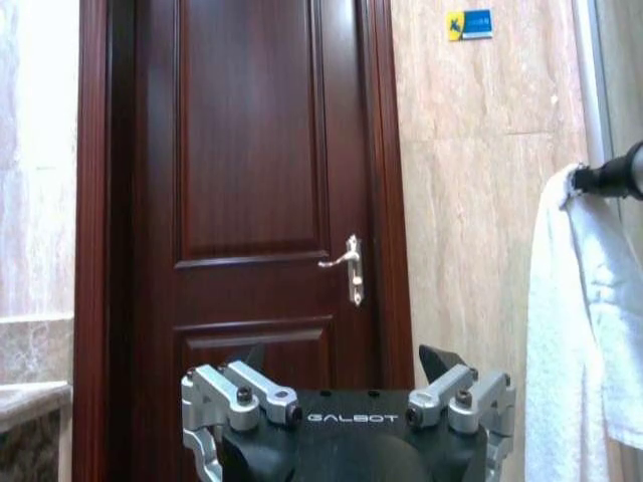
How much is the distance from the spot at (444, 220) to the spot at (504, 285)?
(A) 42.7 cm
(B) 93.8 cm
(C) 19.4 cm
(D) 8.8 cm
(C)

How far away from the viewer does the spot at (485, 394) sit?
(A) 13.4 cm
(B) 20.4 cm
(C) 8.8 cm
(A)

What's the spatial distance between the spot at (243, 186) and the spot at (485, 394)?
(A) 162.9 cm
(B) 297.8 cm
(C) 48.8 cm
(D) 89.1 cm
(D)

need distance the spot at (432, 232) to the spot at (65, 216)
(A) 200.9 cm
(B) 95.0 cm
(B)

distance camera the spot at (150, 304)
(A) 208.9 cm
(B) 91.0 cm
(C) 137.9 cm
(B)

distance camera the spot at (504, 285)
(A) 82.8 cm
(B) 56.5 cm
(A)

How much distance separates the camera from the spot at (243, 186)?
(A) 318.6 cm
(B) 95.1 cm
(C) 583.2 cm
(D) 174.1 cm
(B)

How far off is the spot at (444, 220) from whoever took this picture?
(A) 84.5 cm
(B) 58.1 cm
(A)

